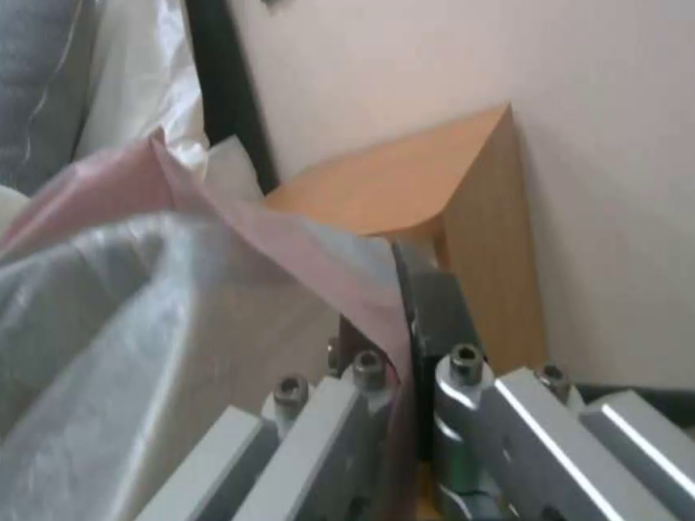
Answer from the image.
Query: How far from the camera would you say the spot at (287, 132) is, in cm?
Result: 78.2
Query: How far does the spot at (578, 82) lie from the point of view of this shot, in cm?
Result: 51.2
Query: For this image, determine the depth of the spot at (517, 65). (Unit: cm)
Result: 53.9
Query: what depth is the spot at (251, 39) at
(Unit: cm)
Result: 74.2
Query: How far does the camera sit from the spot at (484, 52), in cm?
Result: 55.3
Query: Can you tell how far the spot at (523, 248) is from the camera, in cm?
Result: 57.1
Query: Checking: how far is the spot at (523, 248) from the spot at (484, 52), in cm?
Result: 22.0
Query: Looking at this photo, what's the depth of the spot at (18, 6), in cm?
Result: 59.7
